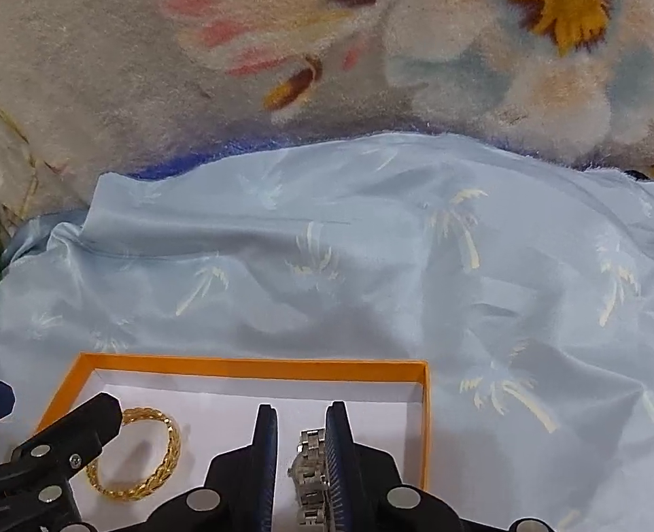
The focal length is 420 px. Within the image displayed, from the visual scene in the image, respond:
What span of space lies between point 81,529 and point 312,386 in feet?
0.49

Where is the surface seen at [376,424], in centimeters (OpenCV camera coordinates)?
(2.4, 7.5, 19.0)

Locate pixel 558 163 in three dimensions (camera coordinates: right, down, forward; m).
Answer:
(0.176, -0.082, 0.280)

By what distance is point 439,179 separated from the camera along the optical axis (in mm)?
238

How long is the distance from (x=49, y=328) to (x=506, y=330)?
0.34 metres

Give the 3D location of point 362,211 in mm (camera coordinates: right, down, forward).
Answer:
(21, -32, 250)

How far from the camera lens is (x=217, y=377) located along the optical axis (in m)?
0.21

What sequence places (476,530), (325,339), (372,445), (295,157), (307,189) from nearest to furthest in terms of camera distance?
(476,530) → (372,445) → (325,339) → (307,189) → (295,157)

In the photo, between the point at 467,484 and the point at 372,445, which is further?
the point at 372,445

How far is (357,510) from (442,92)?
0.27m

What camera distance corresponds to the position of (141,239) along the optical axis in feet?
0.99

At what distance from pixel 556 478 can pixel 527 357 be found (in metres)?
0.06

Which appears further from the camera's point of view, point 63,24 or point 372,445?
point 63,24

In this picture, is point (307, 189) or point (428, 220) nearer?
point (428, 220)

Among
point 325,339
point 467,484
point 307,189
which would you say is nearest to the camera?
point 467,484

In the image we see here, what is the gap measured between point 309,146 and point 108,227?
174 millimetres

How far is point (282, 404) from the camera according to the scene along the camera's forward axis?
20.8 centimetres

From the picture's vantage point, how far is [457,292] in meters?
0.21

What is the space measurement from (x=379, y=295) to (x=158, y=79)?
0.24 meters

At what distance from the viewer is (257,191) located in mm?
281

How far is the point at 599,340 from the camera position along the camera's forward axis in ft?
0.57

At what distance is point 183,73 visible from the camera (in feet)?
0.94

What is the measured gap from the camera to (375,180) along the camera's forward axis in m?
0.26
